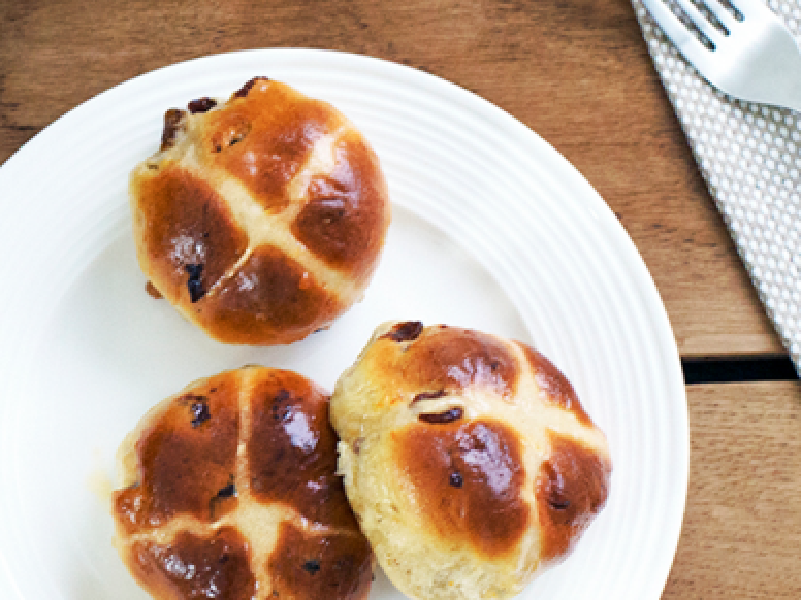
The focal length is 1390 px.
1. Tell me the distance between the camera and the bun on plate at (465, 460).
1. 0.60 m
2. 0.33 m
2. 0.33 m
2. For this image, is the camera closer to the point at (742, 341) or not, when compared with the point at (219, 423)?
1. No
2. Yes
1. No
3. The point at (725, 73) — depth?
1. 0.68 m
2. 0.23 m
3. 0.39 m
3. 0.39 m
